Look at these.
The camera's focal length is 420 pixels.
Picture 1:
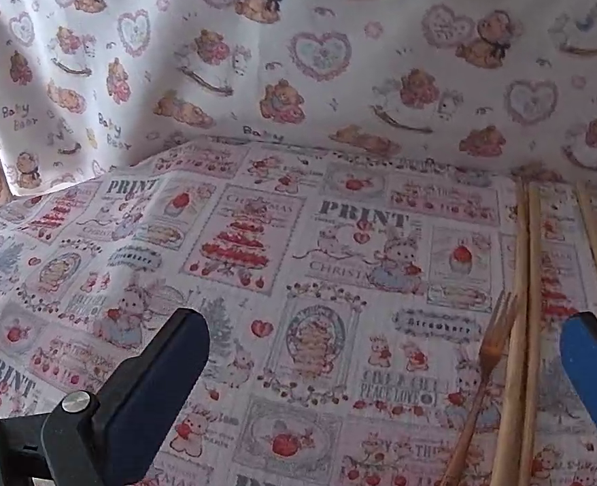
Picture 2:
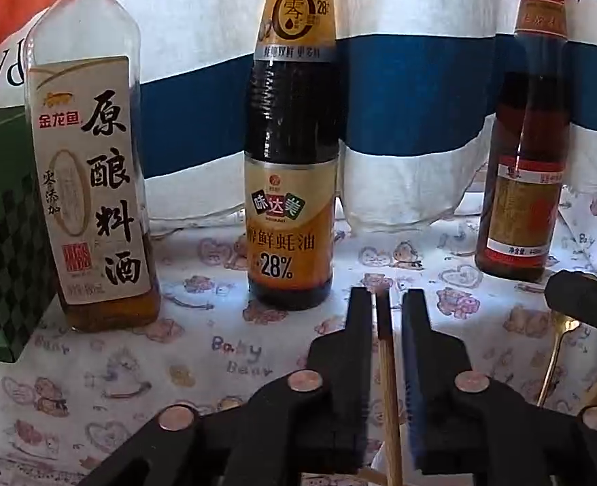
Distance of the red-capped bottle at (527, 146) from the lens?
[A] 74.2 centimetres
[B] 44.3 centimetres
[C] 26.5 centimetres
C
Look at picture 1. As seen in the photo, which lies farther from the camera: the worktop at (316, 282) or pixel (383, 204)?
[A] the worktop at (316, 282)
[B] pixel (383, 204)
B
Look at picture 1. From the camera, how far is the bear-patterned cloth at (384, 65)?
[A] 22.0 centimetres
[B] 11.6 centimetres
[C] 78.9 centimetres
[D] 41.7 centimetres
A
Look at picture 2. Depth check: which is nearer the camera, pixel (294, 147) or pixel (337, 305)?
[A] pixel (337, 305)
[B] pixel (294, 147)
B
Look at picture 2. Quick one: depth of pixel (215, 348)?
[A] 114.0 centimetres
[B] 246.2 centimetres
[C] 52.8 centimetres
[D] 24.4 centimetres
D
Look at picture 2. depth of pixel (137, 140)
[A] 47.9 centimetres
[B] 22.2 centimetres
B
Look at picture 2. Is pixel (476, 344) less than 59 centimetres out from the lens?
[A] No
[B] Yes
B
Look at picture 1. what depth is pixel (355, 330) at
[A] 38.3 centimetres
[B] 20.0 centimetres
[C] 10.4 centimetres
B
